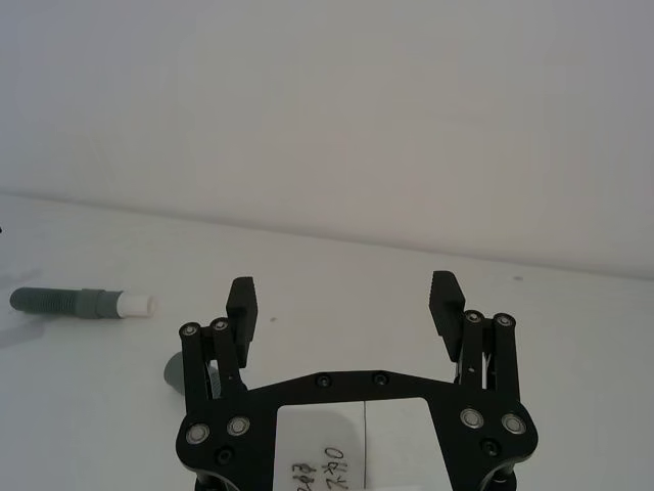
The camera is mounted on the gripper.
closest between pixel (528, 366) and pixel (129, 125) ... Pixel (528, 366)
viewer distance to pixel (83, 470) ... 27 centimetres
distance from pixel (83, 470) to pixel (129, 125) ... 38 centimetres
pixel (449, 43) distance from viewpoint ... 36 centimetres
which nearer pixel (555, 296) or pixel (288, 188) ... Pixel (555, 296)
